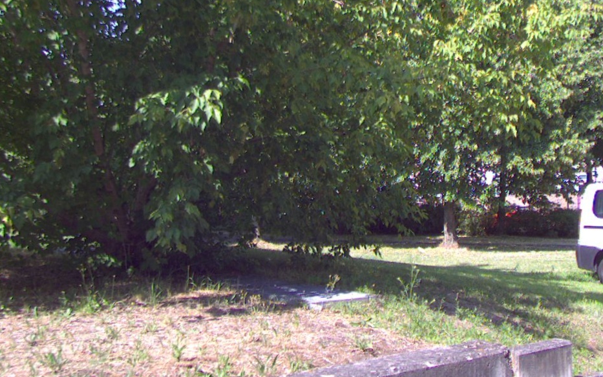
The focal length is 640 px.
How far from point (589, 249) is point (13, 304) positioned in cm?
1087

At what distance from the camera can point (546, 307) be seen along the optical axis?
7.28 meters

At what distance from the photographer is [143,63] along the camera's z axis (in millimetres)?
5544

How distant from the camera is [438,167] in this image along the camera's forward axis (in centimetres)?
1869

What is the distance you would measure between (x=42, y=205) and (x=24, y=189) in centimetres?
27

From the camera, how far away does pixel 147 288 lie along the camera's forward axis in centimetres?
539

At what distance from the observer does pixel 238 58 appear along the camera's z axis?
4.69 metres

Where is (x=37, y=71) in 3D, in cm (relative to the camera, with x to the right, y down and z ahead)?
(-250, -106, 600)

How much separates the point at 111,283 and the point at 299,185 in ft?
7.12

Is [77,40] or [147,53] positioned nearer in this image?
[77,40]

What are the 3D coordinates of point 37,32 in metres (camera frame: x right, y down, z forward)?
(-1.89, -1.07, 4.54)

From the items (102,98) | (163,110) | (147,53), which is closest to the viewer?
(163,110)

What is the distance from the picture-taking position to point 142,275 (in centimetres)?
632

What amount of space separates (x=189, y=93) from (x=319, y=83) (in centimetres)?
102

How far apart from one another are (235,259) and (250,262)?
7.3 inches

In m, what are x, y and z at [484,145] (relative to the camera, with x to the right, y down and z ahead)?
(5.18, -1.17, 18.52)

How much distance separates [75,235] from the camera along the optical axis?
601cm

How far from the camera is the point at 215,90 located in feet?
13.8

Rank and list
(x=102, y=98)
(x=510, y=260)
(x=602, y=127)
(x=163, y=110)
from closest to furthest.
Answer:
(x=163, y=110) → (x=102, y=98) → (x=510, y=260) → (x=602, y=127)

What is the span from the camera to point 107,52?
4.92m

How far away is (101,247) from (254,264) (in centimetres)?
171

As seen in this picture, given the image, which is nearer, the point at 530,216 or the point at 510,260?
the point at 510,260

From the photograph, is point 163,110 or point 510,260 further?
point 510,260
